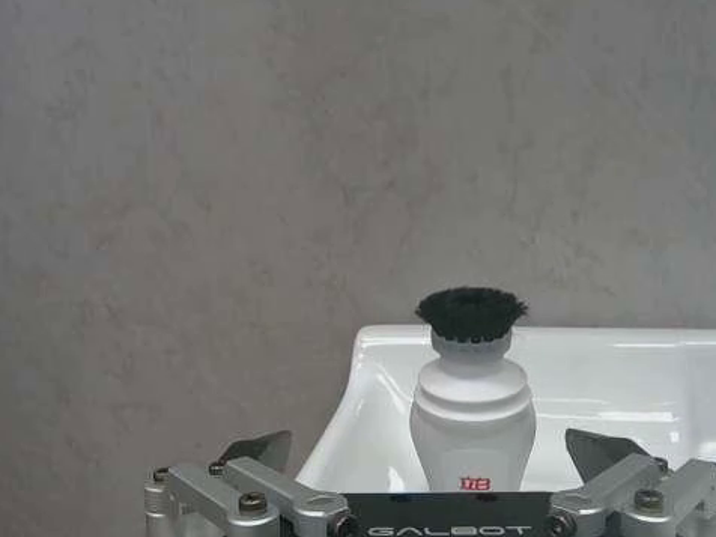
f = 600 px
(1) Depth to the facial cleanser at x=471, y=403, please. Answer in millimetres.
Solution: Approximately 166 mm.
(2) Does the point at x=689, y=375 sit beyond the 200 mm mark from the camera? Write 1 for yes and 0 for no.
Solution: 1
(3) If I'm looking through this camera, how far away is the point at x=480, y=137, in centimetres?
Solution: Approximately 35 cm.
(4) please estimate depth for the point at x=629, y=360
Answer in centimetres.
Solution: Approximately 33 cm.
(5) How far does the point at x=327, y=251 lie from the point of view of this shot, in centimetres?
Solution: Approximately 39 cm.
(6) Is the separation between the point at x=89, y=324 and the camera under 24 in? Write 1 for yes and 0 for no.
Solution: 1
